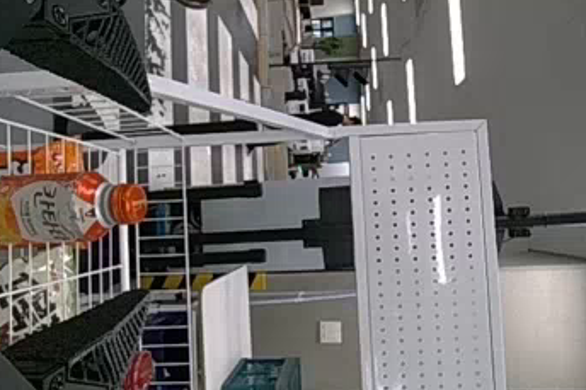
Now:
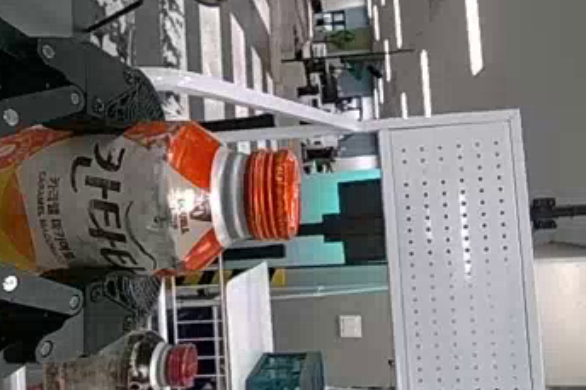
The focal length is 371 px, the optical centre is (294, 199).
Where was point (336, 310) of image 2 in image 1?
[317, 316]
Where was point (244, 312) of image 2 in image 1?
[221, 317]
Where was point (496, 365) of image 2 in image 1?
[460, 371]
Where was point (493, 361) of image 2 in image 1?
[457, 368]
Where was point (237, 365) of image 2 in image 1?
[212, 371]
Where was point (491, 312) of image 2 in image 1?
[456, 319]
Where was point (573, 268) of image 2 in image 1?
[547, 276]
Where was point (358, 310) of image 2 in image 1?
[339, 316]
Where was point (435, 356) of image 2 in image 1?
[400, 363]
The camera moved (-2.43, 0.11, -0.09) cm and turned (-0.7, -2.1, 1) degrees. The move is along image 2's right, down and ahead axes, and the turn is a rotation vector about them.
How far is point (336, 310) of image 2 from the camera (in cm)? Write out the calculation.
Match in image 1: (317, 316)
Lens distortion: small
Corrected for the turn = (317, 316) rotated by (0.7, 2.1, -1) degrees = (333, 311)
Parallax in x = 333 - 336 = -3 px, too small to triangulate
Depth by eye ≈ 214.6 cm
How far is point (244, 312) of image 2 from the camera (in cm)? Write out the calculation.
Match in image 1: (221, 317)
Lens distortion: small
Corrected for the turn = (221, 317) rotated by (0.7, 2.1, -1) degrees = (237, 312)
Parallax in x = 237 - 244 = -7 px, too small to triangulate
Depth by eye ≈ 136.5 cm
